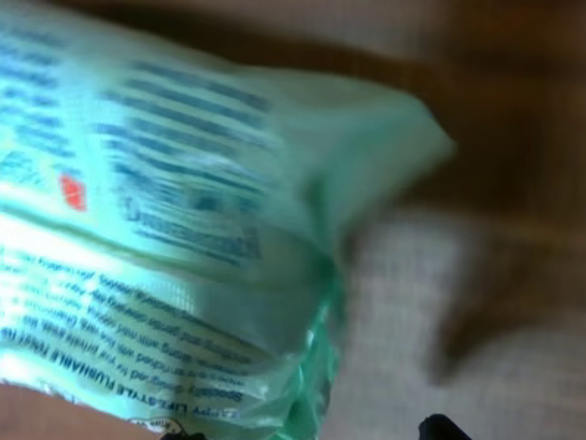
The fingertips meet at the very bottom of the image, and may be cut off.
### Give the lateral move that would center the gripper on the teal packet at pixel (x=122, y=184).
left: 32 mm

